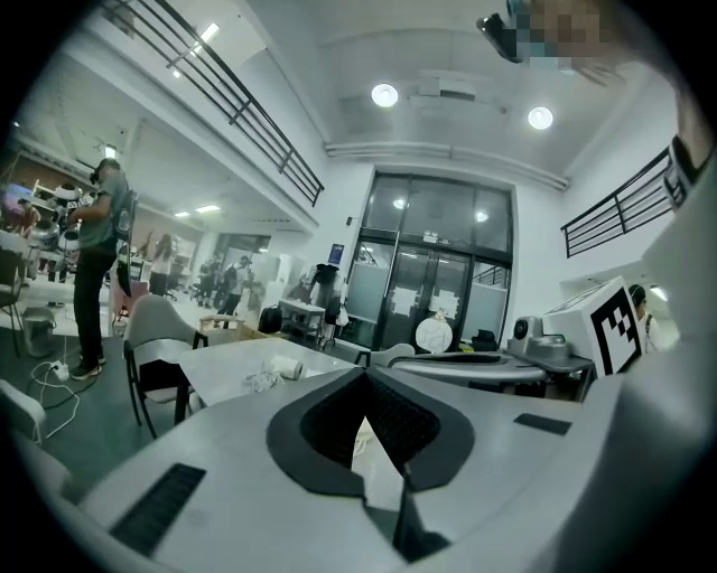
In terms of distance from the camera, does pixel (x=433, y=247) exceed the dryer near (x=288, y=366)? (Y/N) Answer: Y.
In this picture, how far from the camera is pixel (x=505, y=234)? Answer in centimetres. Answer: 307.5 centimetres.
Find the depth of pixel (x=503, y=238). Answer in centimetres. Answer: 307.9 centimetres.
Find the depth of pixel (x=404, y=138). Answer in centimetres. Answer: 317.9 centimetres.
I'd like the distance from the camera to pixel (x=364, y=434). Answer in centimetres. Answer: 38.0 centimetres.
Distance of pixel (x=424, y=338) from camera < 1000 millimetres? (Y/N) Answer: Y.
